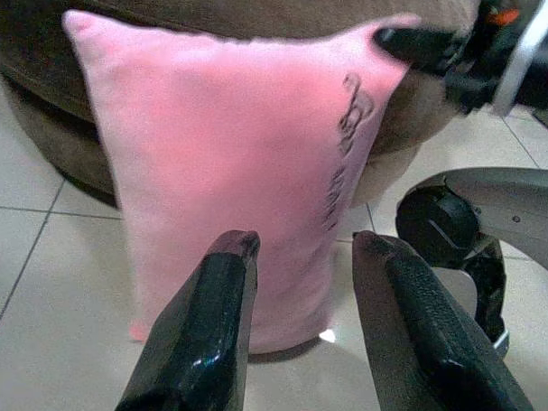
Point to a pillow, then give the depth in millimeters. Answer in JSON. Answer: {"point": [246, 163], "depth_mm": 295}
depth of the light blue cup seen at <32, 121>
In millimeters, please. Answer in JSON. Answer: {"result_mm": null}
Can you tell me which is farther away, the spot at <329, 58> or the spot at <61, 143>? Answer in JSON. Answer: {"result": "spot at <61, 143>"}
